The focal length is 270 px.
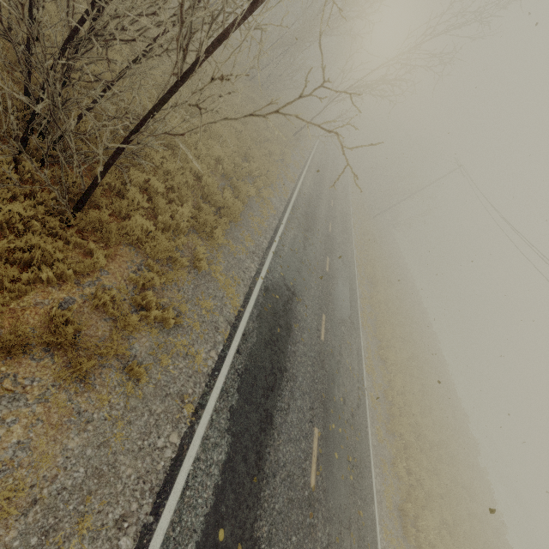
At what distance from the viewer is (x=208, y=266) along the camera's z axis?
323 inches

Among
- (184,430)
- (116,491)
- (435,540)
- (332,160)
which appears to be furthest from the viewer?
(332,160)

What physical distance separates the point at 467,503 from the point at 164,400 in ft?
70.3

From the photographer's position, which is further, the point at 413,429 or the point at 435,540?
the point at 413,429

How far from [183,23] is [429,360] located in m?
29.1

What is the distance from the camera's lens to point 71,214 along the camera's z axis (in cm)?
537

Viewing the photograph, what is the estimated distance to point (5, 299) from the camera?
405 cm

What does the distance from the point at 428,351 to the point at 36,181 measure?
31.6 metres

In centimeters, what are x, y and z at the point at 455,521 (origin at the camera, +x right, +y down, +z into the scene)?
(858, 1176, 1305)

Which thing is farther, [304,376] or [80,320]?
[304,376]

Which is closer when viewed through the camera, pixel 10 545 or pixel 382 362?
pixel 10 545

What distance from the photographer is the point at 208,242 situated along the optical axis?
28.1 ft

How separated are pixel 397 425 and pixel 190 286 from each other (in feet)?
39.1

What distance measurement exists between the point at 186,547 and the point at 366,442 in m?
7.84

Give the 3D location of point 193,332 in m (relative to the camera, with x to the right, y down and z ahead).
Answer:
(-1.98, 1.41, 6.69)

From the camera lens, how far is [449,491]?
532 inches

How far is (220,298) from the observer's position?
7.99 m

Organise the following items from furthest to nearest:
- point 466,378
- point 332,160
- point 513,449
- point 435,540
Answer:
point 513,449
point 466,378
point 332,160
point 435,540

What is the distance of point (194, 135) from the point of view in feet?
35.5

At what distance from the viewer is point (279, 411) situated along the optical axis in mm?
7352

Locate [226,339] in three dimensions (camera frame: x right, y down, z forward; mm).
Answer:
(-1276, 1736, 7359)

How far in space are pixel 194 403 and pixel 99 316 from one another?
2.62m
